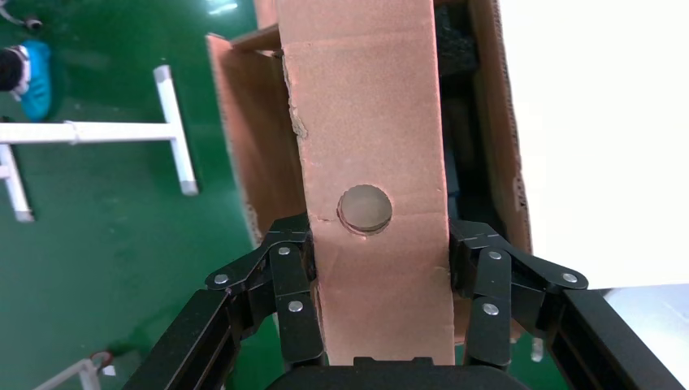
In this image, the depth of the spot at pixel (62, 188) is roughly 1.68 m.
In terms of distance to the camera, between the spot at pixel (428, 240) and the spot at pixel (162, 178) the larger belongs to the spot at pixel (162, 178).
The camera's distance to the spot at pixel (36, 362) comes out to 2.04 m.
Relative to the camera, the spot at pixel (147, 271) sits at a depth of 1.65 m.
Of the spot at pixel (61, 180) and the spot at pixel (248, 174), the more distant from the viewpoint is the spot at pixel (61, 180).
